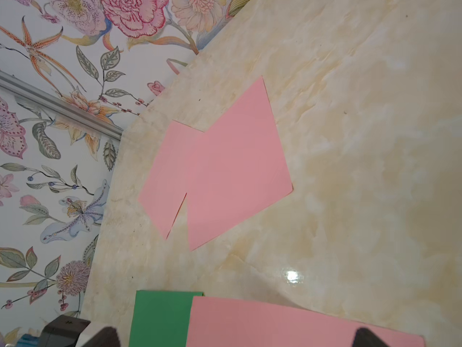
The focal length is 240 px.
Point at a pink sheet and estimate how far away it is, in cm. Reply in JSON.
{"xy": [162, 193], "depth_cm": 48.6}
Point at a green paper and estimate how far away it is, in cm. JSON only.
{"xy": [162, 308], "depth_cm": 37.5}
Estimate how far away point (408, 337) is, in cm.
16.4
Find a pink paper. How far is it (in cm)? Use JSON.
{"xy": [237, 171], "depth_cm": 33.8}
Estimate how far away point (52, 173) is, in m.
0.699
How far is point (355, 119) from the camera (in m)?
0.233
